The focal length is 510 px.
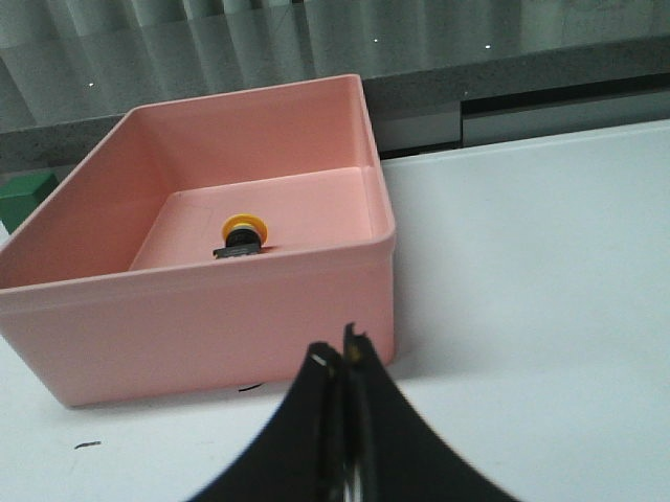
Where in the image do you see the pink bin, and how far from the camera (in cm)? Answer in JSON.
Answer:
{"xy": [262, 304], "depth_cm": 28.6}

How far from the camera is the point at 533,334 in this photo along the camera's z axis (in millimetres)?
331

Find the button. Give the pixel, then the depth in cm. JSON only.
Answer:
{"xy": [243, 234], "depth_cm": 42.3}

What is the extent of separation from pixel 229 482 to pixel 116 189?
1.454 feet

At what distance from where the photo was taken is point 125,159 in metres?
0.490

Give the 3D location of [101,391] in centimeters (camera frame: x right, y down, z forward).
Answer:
(-14.4, 9.5, 32.4)

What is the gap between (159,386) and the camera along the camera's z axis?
1.060 feet

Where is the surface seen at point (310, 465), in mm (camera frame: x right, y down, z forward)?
(-3, 30, 68)

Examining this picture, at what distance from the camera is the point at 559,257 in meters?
0.393

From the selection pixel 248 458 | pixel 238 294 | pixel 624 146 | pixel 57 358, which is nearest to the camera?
pixel 248 458

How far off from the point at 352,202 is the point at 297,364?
0.739 ft

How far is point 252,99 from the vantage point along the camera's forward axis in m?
0.532

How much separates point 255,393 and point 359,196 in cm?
24.9

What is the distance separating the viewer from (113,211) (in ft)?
1.477

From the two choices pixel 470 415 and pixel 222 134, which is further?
pixel 222 134

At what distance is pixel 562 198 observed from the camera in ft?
1.517

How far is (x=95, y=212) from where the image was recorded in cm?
42.3

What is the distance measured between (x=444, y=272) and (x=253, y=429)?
7.28 inches

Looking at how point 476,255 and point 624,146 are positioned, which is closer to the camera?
point 476,255
